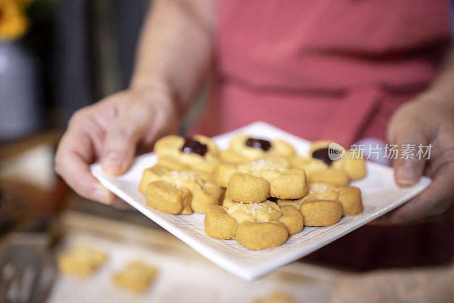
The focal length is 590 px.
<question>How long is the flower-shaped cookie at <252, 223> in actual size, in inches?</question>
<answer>2.7</answer>
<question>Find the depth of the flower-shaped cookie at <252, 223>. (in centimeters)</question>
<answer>39.3</answer>
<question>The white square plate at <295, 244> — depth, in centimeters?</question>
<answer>38.6</answer>
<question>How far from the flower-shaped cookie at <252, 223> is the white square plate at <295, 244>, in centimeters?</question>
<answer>3.2</answer>
